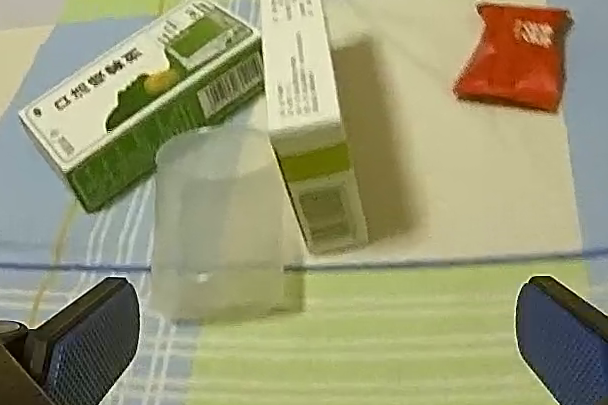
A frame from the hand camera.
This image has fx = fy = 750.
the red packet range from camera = 13 inches
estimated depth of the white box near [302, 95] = 10 inches
